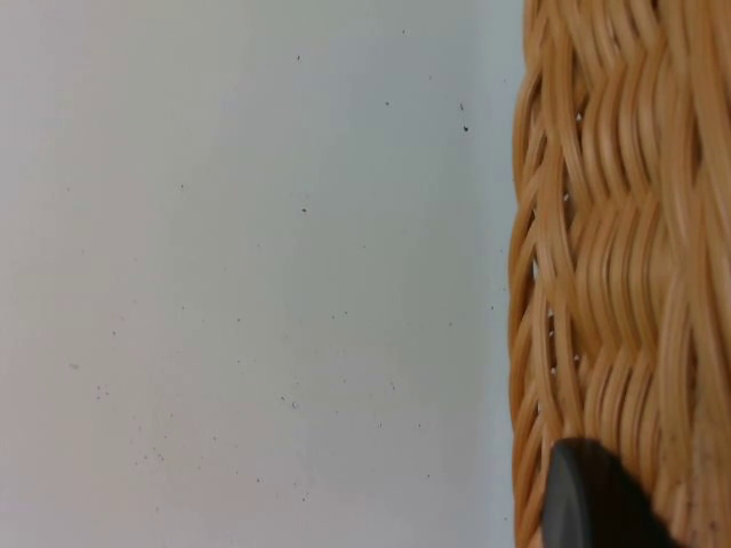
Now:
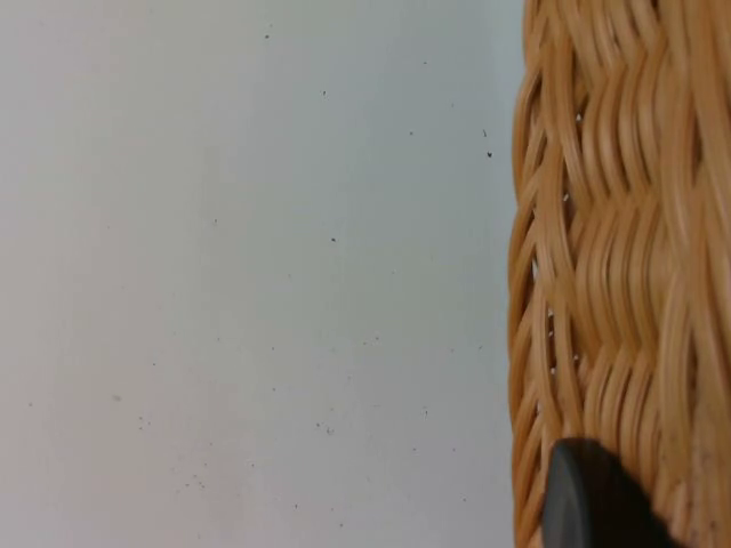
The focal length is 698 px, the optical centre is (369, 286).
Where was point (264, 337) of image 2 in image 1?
[229, 309]
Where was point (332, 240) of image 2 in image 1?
[303, 210]
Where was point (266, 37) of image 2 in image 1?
out of view
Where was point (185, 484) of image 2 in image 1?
[143, 457]
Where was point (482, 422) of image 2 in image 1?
[449, 401]
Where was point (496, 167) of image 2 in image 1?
[473, 142]
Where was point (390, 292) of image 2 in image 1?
[360, 267]
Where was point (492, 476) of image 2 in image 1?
[458, 454]
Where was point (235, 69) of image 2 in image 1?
[205, 28]
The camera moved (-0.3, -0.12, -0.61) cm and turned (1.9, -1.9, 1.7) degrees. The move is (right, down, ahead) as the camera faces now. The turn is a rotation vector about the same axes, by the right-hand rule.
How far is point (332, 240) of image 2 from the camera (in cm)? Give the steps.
In image 1: (303, 210)
Lens distortion: small
With the camera's turn undone = (303, 210) rotated by (-1.9, 1.9, -1.7) degrees = (325, 235)
Disparity in x = 325 - 332 = -7 px, too small to triangulate
Estimated depth ≈ 31.0 cm
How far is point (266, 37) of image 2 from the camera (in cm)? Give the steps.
In image 1: out of view, so can't triangulate
Estimated depth ≈ 30.6 cm
